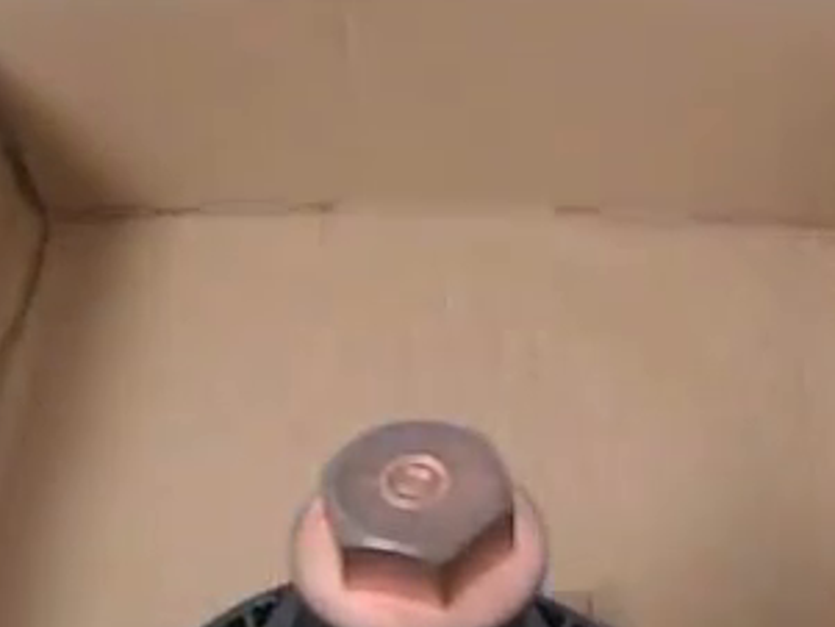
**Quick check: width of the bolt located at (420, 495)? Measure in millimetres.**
17 mm.

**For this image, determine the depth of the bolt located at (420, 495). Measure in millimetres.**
111 mm.

